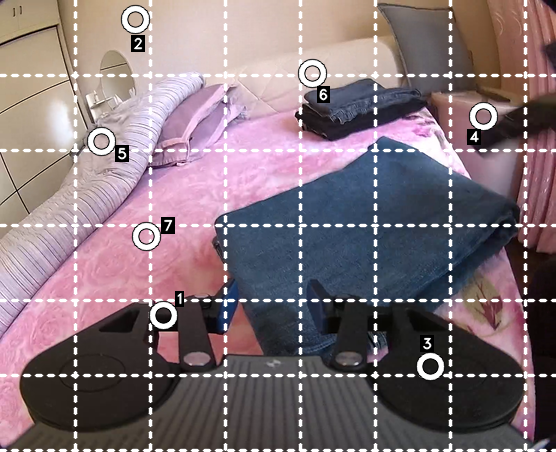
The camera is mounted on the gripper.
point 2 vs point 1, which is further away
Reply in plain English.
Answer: Point 2 lies farther out.
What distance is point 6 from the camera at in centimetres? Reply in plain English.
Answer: It's about 91.9 centimeters away.
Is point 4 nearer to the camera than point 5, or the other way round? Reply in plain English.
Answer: It looks like point 4 is nearer.
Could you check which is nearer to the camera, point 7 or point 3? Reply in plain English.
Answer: Should be point 3.
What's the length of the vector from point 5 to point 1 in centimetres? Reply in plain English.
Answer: Around 109.9 centimeters.
